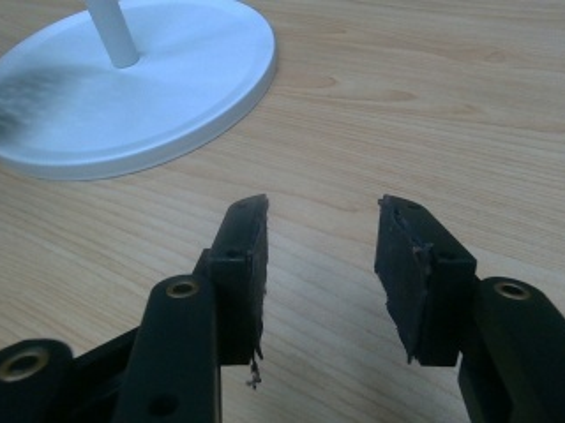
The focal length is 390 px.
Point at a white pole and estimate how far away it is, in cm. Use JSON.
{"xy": [120, 41], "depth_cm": 25.3}
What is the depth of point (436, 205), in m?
0.180
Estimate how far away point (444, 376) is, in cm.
13.4
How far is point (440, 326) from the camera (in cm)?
7.7
